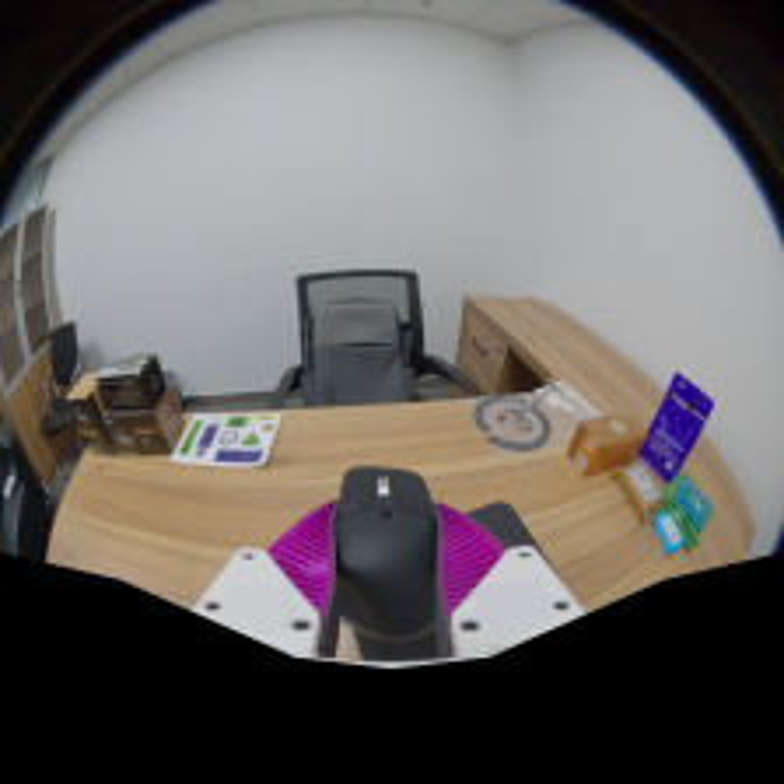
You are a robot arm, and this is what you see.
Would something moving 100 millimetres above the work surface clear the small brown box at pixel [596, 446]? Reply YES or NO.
YES
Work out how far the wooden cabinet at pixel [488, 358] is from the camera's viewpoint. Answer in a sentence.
It's about 1128 millimetres away.
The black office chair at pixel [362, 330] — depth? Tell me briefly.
About 920 millimetres from the camera.
